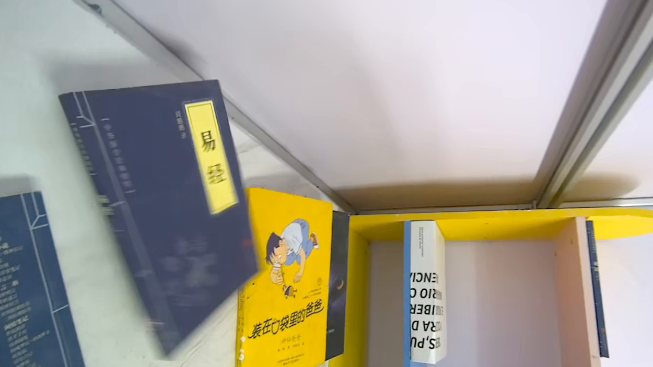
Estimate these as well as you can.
Would a depth camera at this viewpoint give the yellow cartoon book at pixel (x=284, y=297) a lesser depth reading than the dark book at pixel (x=151, y=134)?
no

Suppose a sound pulse were emitted from the camera. Which would it hit sooner, the yellow cartoon book at pixel (x=284, y=297) or the dark book at pixel (x=151, y=134)?
the dark book

